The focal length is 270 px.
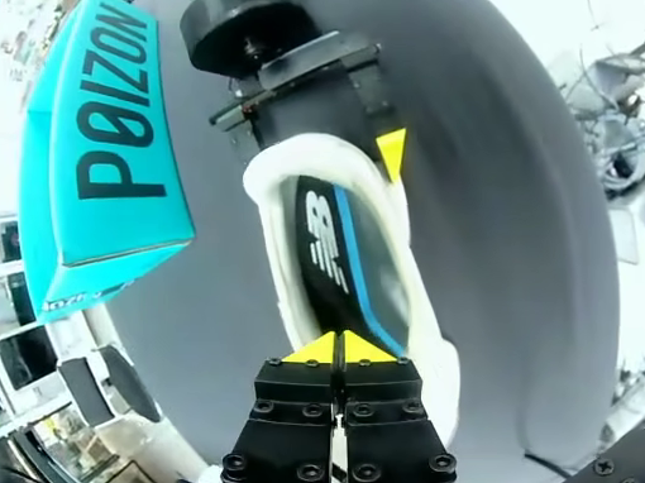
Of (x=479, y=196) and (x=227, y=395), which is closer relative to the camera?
(x=479, y=196)

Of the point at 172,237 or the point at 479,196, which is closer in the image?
the point at 479,196

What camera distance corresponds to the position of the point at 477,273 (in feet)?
0.634

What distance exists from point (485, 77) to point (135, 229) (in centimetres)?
33.4

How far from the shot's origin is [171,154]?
0.262 m

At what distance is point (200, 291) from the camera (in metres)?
0.275

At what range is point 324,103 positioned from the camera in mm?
211

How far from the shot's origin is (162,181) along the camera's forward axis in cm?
24.0

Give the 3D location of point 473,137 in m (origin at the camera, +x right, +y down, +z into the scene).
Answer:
(0.122, -0.084, 0.180)

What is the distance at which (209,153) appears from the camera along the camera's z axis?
25.0cm

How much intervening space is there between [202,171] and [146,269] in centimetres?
14.7

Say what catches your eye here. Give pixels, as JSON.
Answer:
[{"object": "dark insole", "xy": [337, 254]}]

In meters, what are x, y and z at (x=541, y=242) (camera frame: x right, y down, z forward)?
(0.187, 0.003, 0.172)

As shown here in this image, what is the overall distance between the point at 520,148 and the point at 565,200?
2.57 inches

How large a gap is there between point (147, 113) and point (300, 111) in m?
0.188

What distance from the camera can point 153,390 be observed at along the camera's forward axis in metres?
0.353

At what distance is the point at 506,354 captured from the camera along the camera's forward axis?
192 millimetres

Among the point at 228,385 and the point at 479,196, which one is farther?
the point at 228,385
